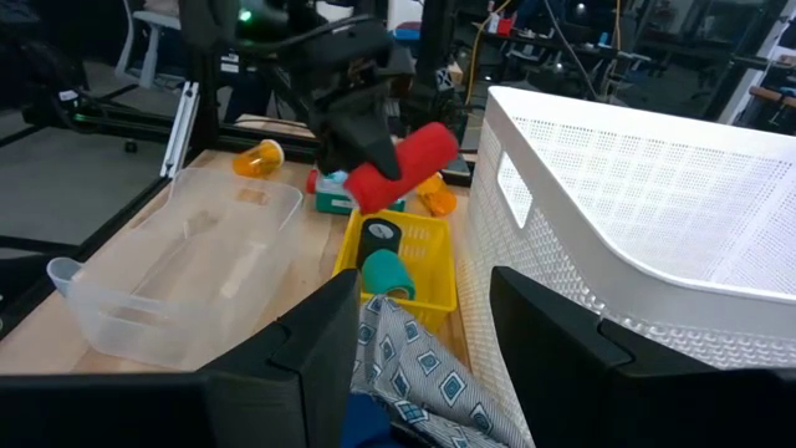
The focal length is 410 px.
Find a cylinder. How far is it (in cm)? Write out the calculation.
Position in the image: (411, 157)
Opposite edges: (354, 198), (451, 133)
Size in pixels = √((451 − 354)² + (198 − 133)²) = 117 px
Real size ≈ 10.0 cm
Distance = focal length × real size ÷ size in pixels = 410 × 10.0 ÷ 117 = 35.0 cm
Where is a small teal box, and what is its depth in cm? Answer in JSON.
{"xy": [331, 197], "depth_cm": 54.8}
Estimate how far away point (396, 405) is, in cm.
26.0
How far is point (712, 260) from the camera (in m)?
0.48
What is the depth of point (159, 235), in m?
0.46
